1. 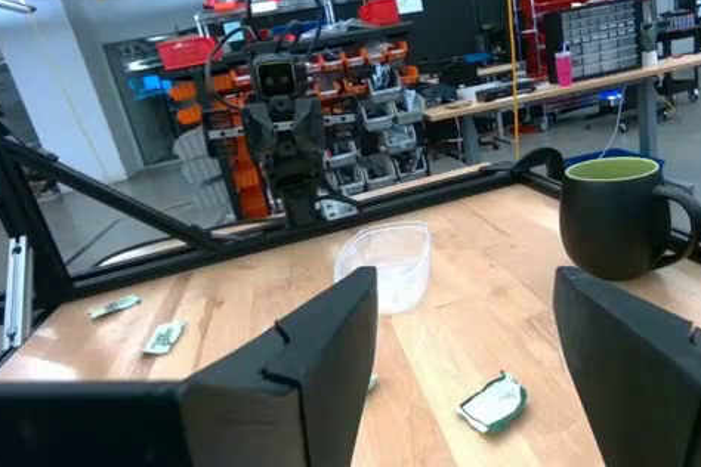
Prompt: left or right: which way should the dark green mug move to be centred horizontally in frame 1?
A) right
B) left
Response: B

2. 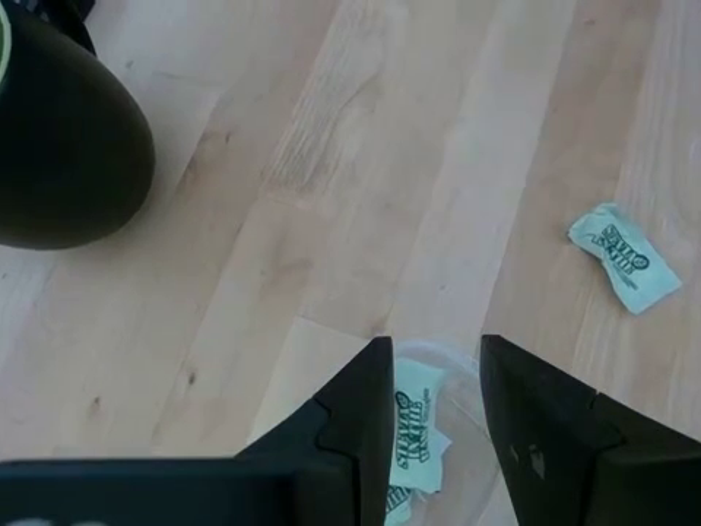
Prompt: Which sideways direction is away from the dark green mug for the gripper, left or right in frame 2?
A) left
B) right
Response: B

